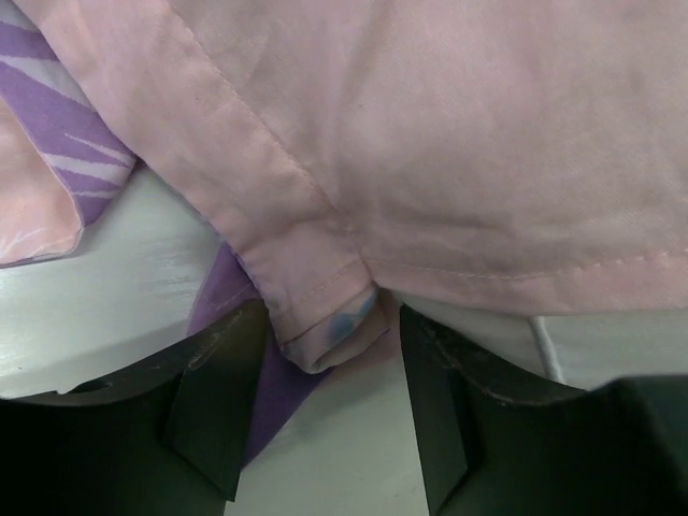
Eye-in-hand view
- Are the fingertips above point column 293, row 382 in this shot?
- Yes
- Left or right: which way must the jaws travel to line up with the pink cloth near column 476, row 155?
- Right
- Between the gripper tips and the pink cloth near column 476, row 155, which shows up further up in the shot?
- The pink cloth near column 476, row 155
